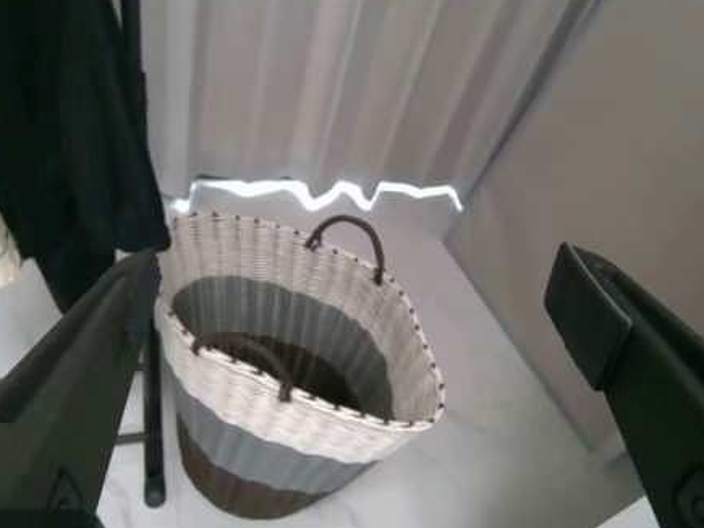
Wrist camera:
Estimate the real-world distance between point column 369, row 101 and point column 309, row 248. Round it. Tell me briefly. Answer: Between point column 369, row 101 and point column 309, row 248, the distance is 85 centimeters.
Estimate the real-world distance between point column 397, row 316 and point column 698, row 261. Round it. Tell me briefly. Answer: Between point column 397, row 316 and point column 698, row 261, the distance is 70 centimeters.
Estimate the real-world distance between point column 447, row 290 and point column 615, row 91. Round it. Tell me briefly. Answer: Between point column 447, row 290 and point column 615, row 91, the distance is 69 centimeters.
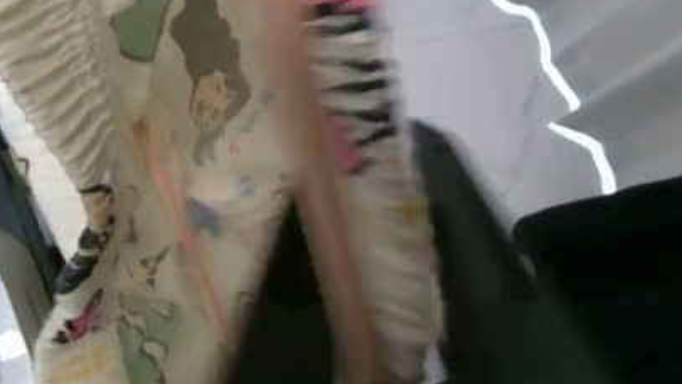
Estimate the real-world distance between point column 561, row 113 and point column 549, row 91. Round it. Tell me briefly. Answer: Between point column 561, row 113 and point column 549, row 91, the distance is 7 centimeters.
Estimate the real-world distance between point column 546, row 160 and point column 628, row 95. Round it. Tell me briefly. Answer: Between point column 546, row 160 and point column 628, row 95, the distance is 25 centimeters.
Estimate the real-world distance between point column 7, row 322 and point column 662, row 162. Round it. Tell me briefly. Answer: Between point column 7, row 322 and point column 662, row 162, the distance is 142 centimeters.
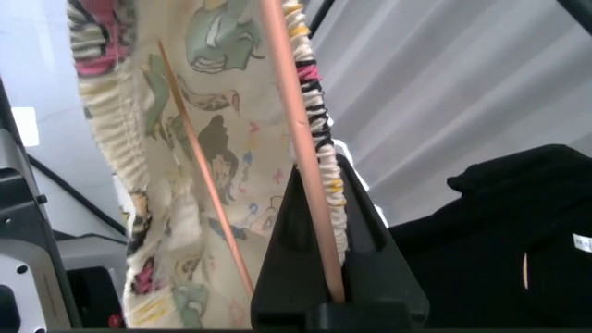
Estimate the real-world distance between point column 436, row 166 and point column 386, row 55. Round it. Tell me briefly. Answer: Between point column 436, row 166 and point column 386, row 55, the distance is 56 centimeters.
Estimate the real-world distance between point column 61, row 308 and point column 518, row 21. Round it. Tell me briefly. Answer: Between point column 61, row 308 and point column 518, row 21, the distance is 132 centimeters.
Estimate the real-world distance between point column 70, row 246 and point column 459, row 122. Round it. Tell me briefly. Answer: Between point column 70, row 246 and point column 459, row 122, the distance is 133 centimeters.
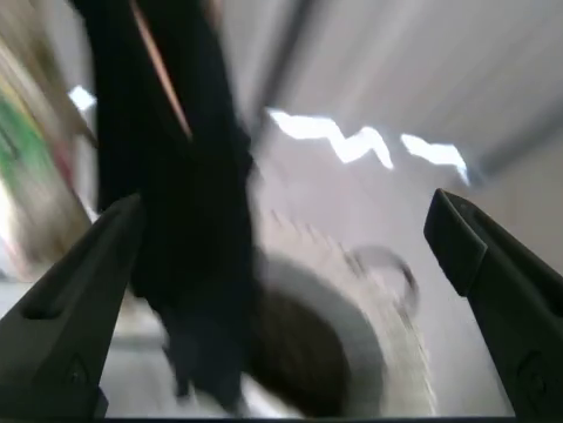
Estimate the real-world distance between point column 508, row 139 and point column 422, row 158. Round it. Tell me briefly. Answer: Between point column 508, row 139 and point column 422, row 158, the distance is 32 centimeters.
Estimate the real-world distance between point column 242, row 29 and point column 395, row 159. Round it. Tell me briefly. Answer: Between point column 242, row 29 and point column 395, row 159, the distance is 85 centimeters.
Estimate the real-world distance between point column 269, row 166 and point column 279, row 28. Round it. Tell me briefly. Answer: Between point column 269, row 166 and point column 279, row 28, the distance is 47 centimeters.
